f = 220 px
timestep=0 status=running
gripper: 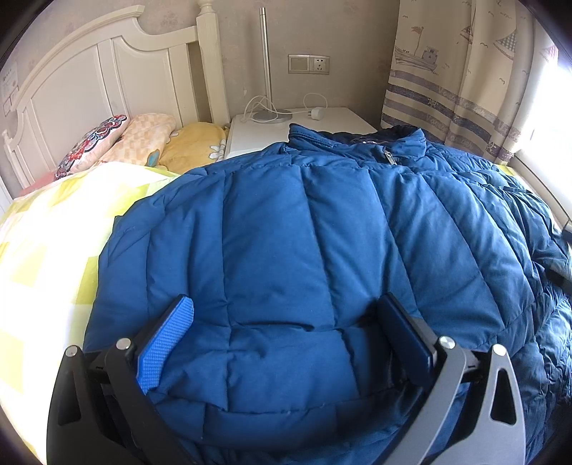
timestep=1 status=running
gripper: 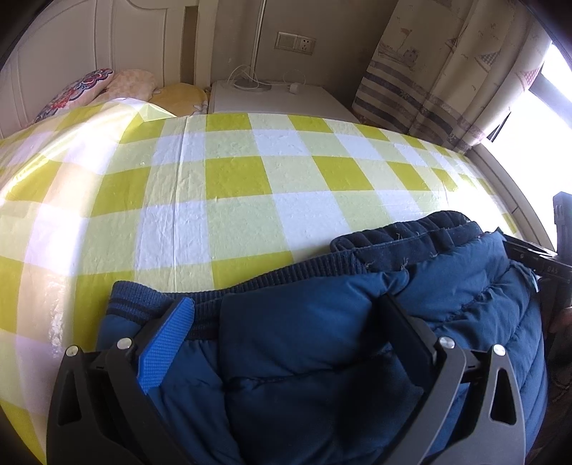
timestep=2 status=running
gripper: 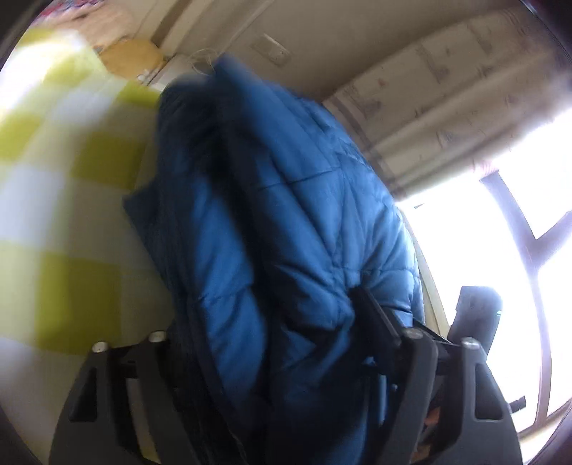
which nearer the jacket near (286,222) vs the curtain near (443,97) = jacket
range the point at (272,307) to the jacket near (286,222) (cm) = 3.4
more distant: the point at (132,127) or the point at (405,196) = point at (405,196)
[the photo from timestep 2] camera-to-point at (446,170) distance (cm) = 45.5
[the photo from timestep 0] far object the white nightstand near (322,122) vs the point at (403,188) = white nightstand near (322,122)
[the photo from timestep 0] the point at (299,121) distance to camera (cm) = 72.0
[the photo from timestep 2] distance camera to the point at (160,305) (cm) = 10.5
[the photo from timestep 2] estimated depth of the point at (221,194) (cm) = 8.6
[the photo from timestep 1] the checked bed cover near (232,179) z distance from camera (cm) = 18.6
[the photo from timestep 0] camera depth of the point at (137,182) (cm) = 23.0
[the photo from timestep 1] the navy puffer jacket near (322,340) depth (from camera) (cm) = 9.5
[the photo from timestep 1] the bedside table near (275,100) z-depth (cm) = 66.7
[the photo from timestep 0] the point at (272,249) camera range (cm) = 11.3
